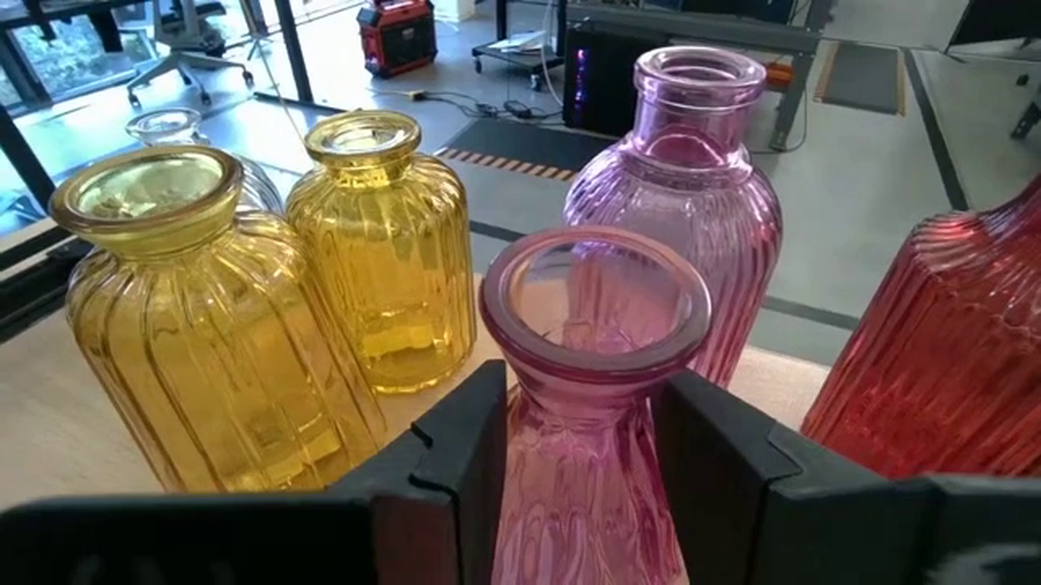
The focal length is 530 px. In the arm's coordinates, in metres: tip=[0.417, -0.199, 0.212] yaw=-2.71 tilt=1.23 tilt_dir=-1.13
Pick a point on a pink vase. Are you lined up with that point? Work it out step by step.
Pink vase: pixel (589, 426)
Spot straight below the gripper: (583, 383)
Offset right in the picture ≈ -0.001 m
Offset up in the picture ≈ -0.016 m
Picture right, in the arm's axes = (cos(yaw), sin(yaw)) = (cos(-2.71), sin(-2.71)) = (-0.908, -0.418)
Picture up, in the arm's axes = (-sin(yaw), cos(yaw)) = (0.418, -0.908)
Move = offset right × picture right + offset up × picture up = -0.001 × (-0.908, -0.418) + (-0.016) × (0.418, -0.908) = (-0.006, 0.015) m
Goal = tip + move = (0.417, -0.199) + (-0.006, 0.015) = (0.411, -0.184) m
Distance to move = √((-0.006)² + 0.015²) = 0.016 m
Lined up (within 0.02 m)? 0.016 < 0.02, so yes
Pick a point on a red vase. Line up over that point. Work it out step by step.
Red vase: pixel (953, 340)
Spot straight below the gripper: (583, 383)
Offset right in the picture ≈ 0.092 m
Offset up in the picture ≈ 0.019 m
Picture right, in the arm's axes = (cos(yaw), sin(yaw)) = (cos(-2.71), sin(-2.71)) = (-0.908, -0.418)
Picture up, in the arm's axes = (-sin(yaw), cos(yaw)) = (0.418, -0.908)
Move = offset right × picture right + offset up × picture up = 0.092 × (-0.908, -0.418) + 0.019 × (0.418, -0.908) = (-0.076, -0.056) m
Goal = tip + move = (0.417, -0.199) + (-0.076, -0.056) = (0.341, -0.255) m
Distance to move = √((-0.076)² + (-0.056)²) = 0.094 m
Lined up before moving (within 0.02 m)? 0.094 ≥ 0.02, so no
